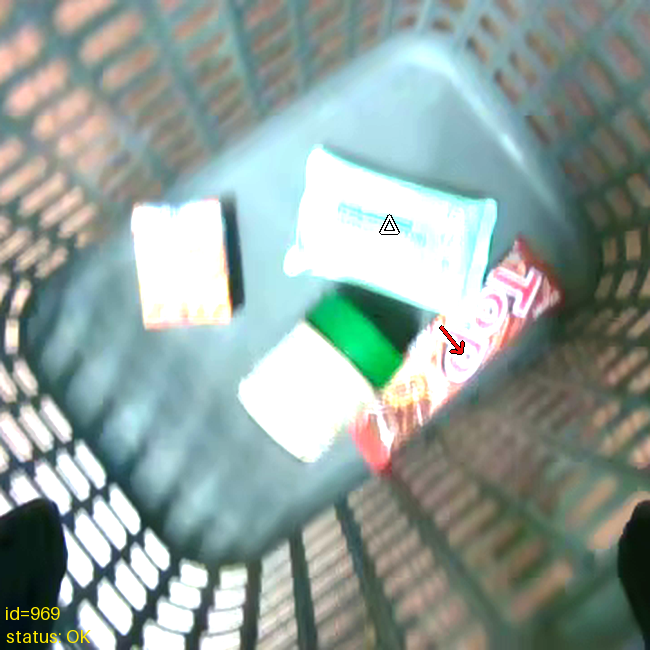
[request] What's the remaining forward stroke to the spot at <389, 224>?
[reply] 11.6 inches
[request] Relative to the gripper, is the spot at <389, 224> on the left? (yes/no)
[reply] no
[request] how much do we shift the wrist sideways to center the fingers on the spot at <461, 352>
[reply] right by 3.2 inches
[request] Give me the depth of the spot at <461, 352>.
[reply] 15.1 inches
